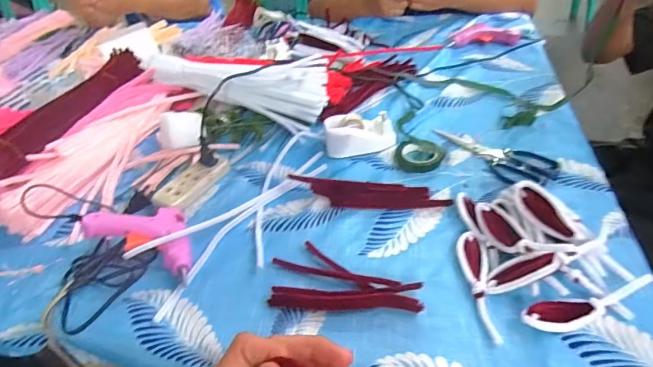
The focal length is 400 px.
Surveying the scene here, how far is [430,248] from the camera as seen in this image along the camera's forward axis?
0.439m

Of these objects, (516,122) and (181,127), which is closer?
(181,127)

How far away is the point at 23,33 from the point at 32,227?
0.959 metres

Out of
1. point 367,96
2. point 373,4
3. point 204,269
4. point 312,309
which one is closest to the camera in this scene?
point 312,309

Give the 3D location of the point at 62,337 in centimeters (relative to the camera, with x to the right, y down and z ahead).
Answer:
(-27.6, 16.0, 41.8)

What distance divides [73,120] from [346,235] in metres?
0.441

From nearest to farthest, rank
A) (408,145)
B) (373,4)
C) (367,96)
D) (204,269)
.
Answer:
(204,269), (408,145), (367,96), (373,4)

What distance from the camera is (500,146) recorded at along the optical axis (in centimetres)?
56.3

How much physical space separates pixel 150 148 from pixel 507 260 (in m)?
0.566

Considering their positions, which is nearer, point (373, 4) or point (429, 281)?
point (429, 281)

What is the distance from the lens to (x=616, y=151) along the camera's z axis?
802 mm

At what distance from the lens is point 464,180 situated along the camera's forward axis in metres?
0.519

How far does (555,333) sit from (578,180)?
0.229 meters

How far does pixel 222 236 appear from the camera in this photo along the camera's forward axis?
47.5cm

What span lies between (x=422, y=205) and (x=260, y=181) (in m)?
0.222

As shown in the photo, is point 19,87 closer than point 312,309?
No

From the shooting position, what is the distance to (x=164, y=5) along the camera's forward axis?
113.6 cm

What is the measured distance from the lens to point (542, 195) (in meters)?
0.408

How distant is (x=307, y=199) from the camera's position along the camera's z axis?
0.517 m

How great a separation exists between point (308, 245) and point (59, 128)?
409 millimetres

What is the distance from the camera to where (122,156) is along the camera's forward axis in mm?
597

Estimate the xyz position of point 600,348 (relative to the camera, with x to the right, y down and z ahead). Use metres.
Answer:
(0.231, 0.139, 0.338)

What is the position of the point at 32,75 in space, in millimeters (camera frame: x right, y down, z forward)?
(-698, -257, 951)
